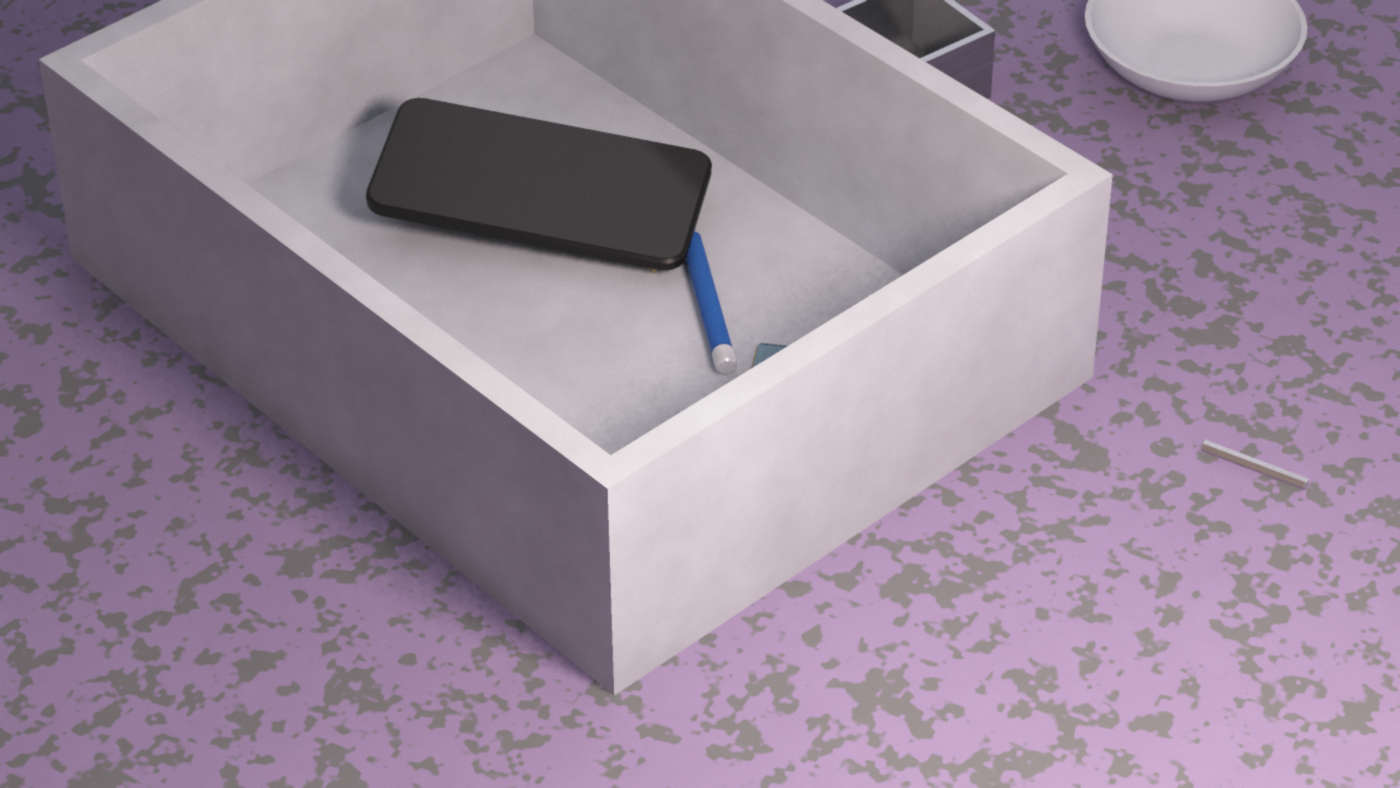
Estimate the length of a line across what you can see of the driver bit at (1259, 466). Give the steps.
Physical size: about 5.1 cm
Opposite edges: (1202, 445), (1307, 484)
Size in pixels = sqrt((1307 - 1202)^2 + (484 - 445)^2) = 112 px
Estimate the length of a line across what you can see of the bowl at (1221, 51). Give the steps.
Physical size: about 10.6 cm
Opposite edges: (1098, 51), (1300, 51)
Size in pixels = 1300 - 1098 = 202 px
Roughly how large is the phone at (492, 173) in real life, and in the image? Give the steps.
Physical size: about 16.0 cm
Opposite edges: (381, 152), (699, 213)
Size in pixels = sqrt((699 - 381)^2 + (213 - 152)^2) = 324 px
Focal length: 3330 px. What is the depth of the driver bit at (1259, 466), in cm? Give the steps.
Distance = focal length * physical size / size in pixels = 3330 * 5.1 / 112 = 151.6 cm
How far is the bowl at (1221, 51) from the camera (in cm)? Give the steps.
Distance = focal length * physical size / size in pixels = 3330 * 10.6 / 202 = 174.7 cm
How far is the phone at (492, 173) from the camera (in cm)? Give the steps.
Distance = focal length * physical size / size in pixels = 3330 * 16.0 / 324 = 164.4 cm
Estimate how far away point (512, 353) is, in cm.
157.4
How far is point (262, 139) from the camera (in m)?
1.664
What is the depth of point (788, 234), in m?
1.640
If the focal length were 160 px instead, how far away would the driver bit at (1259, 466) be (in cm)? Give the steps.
Distance = focal length * physical size / size in pixels = 160 * 5.1 / 112 = 7.3 cm
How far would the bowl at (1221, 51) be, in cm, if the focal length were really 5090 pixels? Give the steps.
Distance = focal length * physical size / size in pixels = 5090 * 10.6 / 202 = 267.1 cm
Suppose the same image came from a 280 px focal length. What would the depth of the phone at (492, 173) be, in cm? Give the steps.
Distance = focal length * physical size / size in pixels = 280 * 16.0 / 324 = 13.8 cm
